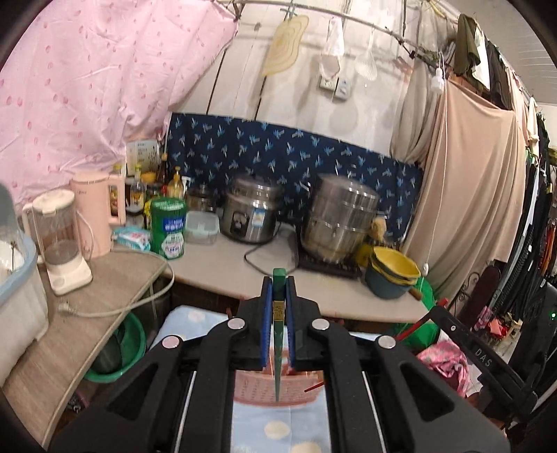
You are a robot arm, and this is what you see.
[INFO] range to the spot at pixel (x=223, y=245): 83.8 cm
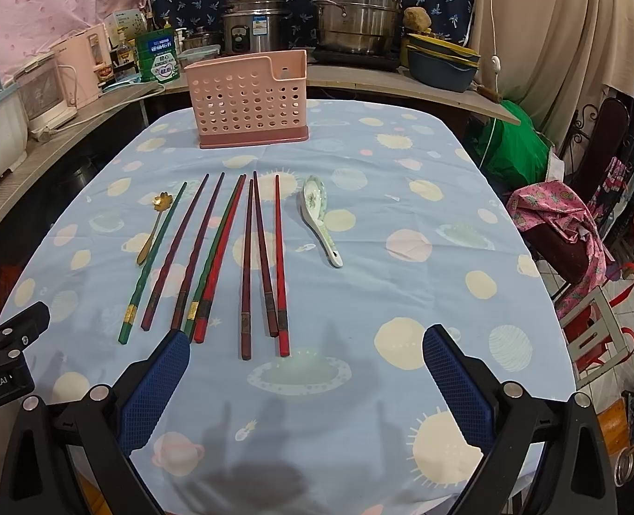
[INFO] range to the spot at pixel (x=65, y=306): 22.1 cm
